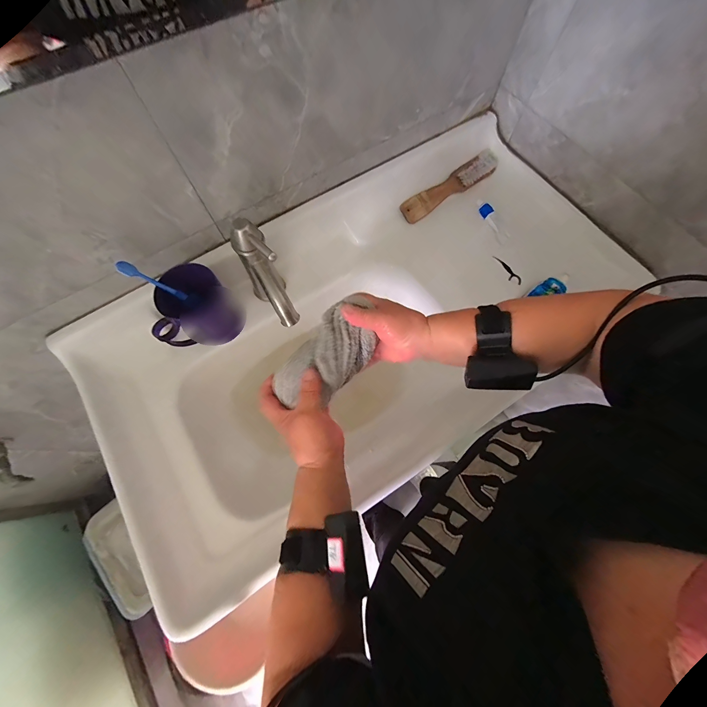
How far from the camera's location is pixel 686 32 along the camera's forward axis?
339mm

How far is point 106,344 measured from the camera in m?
0.496

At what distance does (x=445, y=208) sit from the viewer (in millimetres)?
612

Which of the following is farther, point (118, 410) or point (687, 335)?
point (118, 410)

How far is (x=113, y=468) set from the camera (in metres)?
0.442

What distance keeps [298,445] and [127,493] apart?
0.285m

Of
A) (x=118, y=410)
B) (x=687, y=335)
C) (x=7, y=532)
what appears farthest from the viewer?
(x=7, y=532)

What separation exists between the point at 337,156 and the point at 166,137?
0.247m

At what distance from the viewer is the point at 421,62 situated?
1.422ft

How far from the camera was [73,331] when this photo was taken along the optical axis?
1.544ft

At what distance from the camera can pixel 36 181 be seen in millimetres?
308

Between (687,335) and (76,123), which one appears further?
(76,123)

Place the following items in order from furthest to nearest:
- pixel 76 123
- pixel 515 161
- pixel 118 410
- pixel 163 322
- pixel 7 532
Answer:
pixel 7 532 → pixel 515 161 → pixel 118 410 → pixel 163 322 → pixel 76 123

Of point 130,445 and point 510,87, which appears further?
point 510,87

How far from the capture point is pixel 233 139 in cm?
38.3

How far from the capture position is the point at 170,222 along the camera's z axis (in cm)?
42.3

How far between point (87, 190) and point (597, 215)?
29.57 inches

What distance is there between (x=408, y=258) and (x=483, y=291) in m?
0.161

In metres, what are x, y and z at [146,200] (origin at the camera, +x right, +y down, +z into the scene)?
(-0.261, -0.193, 0.383)

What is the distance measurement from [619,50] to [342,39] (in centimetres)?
35.9

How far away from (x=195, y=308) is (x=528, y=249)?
0.589 meters

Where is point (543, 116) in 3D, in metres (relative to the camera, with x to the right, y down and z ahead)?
(0.324, -0.405, 0.519)

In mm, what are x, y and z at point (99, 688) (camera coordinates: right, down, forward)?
(-811, 1071, 972)
